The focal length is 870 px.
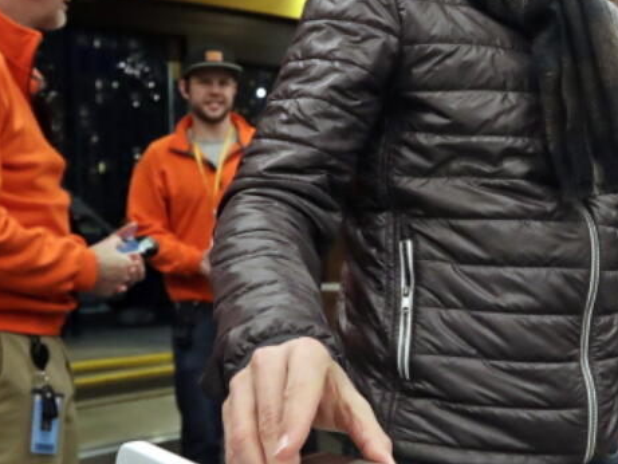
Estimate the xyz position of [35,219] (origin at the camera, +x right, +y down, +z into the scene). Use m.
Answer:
(-0.50, -0.03, 1.81)

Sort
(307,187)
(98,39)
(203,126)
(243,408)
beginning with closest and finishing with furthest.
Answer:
(243,408), (307,187), (203,126), (98,39)

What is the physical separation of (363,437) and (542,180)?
42 cm

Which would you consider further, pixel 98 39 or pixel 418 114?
pixel 98 39

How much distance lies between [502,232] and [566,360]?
16cm

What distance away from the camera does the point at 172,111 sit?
19.5 feet

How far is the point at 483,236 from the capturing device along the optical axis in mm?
879

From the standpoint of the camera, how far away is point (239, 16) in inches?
238

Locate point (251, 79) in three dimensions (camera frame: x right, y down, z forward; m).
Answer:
(-0.36, -1.04, 6.09)

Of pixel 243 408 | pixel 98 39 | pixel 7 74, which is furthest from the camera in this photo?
pixel 98 39

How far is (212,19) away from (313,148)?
17.6 feet

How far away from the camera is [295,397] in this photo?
58 cm

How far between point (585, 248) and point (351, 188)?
0.26m

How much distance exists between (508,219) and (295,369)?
369mm

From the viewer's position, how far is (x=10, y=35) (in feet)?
5.95

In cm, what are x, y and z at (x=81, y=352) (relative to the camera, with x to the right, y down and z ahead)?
(-139, 75, 612)

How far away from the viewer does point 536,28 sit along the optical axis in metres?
0.93

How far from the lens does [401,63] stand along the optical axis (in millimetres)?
888

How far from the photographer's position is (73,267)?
5.80ft

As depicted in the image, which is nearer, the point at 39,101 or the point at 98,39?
the point at 39,101

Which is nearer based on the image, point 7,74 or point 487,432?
point 487,432

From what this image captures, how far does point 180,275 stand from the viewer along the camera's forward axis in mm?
3093

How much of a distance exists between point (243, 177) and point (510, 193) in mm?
277
